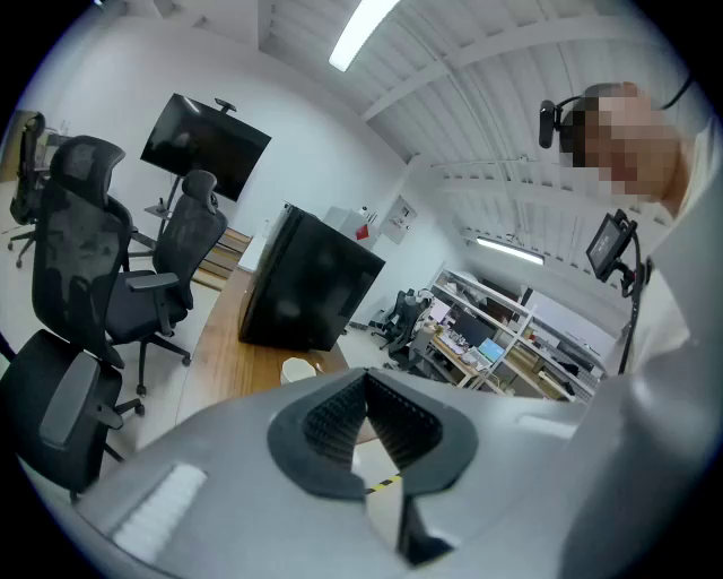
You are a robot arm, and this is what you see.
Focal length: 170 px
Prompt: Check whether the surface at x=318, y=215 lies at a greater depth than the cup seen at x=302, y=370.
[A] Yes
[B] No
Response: A

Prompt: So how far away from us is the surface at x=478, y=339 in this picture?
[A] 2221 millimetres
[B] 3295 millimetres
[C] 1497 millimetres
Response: A

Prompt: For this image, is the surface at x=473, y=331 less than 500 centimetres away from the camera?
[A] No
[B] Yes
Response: B

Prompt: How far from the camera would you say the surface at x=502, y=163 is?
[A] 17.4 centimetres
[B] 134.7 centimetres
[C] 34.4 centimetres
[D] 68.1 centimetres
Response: B

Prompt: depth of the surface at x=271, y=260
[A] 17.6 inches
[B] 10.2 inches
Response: A

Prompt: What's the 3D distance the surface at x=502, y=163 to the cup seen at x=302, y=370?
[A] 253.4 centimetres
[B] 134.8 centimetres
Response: A

